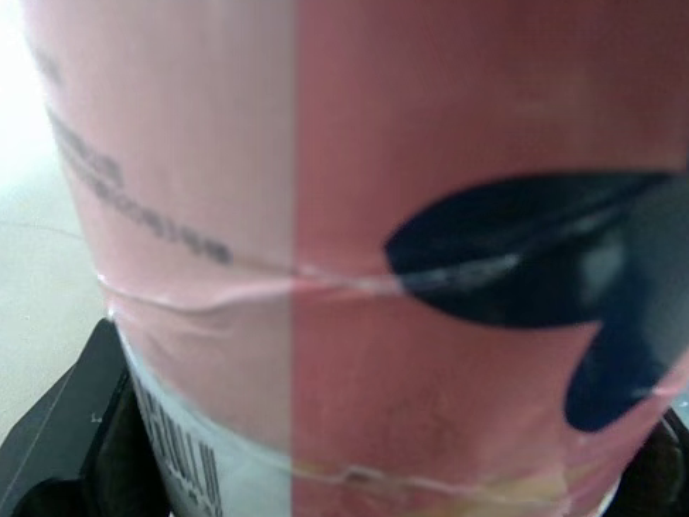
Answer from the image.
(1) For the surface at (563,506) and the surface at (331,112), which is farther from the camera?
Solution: The surface at (563,506)
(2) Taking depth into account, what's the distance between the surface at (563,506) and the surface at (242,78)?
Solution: Roughly 2 inches
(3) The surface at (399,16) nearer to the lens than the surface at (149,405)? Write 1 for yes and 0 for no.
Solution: 1
